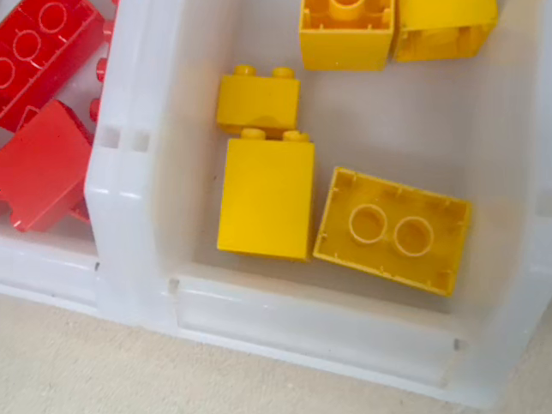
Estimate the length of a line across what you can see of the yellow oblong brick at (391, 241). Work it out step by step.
Real size: about 3.2 cm
Edge pixels: (381, 277), (407, 186)
Size in pixels = sqrt((407 - 381)^2 + (277 - 186)^2) = 95 px
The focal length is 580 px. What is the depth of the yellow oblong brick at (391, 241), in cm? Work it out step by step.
Distance from the camera = focal length * real size / size in pixels = 580 * 3.2 / 95 = 19.5 cm
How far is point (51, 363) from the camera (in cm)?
25.6
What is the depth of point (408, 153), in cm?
22.9
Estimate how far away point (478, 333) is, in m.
0.17
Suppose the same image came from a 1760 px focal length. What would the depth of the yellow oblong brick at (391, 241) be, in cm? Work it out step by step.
Distance from the camera = focal length * real size / size in pixels = 1760 * 3.2 / 95 = 59.3 cm
